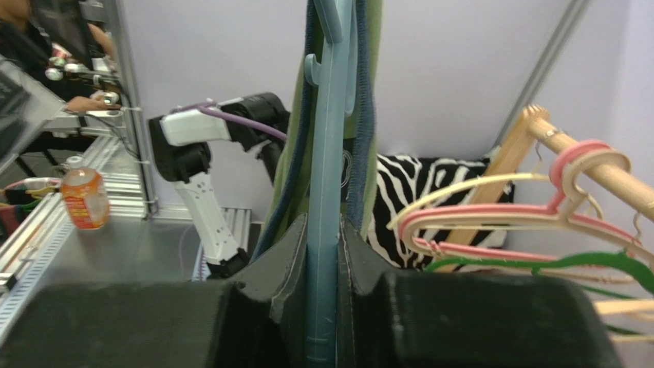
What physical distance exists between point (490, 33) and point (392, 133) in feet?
1.14

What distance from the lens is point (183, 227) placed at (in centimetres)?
96.2

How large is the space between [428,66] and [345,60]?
814 mm

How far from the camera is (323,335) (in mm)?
102

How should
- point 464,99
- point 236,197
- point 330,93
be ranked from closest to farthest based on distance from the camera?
point 330,93
point 464,99
point 236,197

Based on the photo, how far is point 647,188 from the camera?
0.38 m

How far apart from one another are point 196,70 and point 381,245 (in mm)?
655

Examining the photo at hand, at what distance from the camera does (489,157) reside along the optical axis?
99.8 centimetres

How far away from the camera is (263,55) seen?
794 mm

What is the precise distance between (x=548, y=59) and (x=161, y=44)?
961 millimetres

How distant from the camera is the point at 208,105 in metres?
0.52

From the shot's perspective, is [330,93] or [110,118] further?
[110,118]

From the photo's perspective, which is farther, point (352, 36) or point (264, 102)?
point (264, 102)

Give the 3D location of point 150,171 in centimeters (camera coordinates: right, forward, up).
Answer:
(-50.5, 93.6, 3.6)

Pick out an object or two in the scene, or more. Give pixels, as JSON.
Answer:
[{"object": "teal hanger", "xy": [325, 199]}]

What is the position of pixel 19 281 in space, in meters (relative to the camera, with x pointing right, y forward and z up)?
(-0.700, 0.737, -0.222)

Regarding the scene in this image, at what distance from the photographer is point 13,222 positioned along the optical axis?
0.97 metres

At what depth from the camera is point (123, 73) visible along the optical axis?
775mm
